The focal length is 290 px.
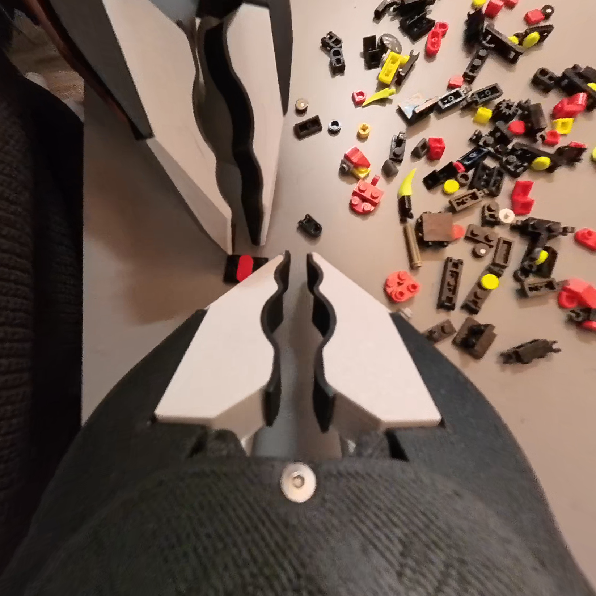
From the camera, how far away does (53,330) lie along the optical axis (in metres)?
0.168

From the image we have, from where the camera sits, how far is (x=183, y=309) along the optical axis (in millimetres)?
167

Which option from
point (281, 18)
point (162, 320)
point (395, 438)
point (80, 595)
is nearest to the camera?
point (80, 595)

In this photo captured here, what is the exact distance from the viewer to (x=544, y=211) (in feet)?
0.534

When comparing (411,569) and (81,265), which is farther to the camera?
(81,265)

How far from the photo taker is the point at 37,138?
17.5cm

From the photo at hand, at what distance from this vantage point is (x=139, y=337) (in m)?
0.167

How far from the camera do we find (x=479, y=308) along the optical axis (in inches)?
6.07

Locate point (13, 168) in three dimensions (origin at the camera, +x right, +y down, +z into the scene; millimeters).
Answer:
(-144, -66, 145)

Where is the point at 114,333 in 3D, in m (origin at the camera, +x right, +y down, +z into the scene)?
(-0.104, 0.019, 0.168)

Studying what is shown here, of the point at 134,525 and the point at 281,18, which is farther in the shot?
the point at 281,18

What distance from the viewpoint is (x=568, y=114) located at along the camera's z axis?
16.4 centimetres

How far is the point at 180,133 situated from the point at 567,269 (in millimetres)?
206

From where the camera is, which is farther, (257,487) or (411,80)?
(411,80)

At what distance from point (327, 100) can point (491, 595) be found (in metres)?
0.216

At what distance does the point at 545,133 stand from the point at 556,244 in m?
0.067

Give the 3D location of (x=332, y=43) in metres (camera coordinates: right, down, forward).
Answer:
(0.022, -0.165, 0.178)

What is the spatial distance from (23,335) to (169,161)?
11.1 cm

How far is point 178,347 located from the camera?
0.270 ft

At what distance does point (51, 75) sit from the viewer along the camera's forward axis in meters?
1.047

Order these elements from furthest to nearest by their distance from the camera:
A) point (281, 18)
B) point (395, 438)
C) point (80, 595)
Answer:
point (281, 18) → point (395, 438) → point (80, 595)

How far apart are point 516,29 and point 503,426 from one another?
0.826 feet
